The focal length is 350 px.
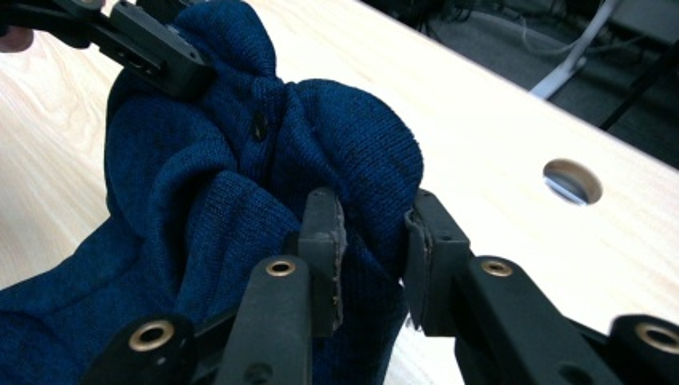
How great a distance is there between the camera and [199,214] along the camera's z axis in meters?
0.113

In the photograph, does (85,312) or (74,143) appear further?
(74,143)

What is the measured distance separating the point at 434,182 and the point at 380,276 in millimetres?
224

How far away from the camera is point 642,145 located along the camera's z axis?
1286 mm

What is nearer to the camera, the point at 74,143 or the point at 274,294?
the point at 274,294

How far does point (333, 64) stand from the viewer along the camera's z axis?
383 mm

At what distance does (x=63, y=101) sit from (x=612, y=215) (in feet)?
1.651

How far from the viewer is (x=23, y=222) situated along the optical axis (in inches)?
10.06

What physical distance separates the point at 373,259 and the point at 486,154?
268 millimetres

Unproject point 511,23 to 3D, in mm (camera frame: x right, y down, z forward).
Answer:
(877, -856, 1755)

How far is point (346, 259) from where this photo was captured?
3.49 inches

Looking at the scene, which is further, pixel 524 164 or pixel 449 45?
pixel 449 45

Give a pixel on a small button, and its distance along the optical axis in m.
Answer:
[260,124], 0.106 m

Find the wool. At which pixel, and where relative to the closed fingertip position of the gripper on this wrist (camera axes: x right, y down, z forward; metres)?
(241, 175), offset (-0.038, -0.012, -0.007)

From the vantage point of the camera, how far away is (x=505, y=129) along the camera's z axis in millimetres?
341

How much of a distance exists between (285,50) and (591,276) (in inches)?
14.19

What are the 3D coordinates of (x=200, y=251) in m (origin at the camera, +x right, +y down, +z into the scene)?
(-0.040, 0.017, 0.102)

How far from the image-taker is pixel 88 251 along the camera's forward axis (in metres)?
0.222

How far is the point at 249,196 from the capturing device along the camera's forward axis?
9.8cm
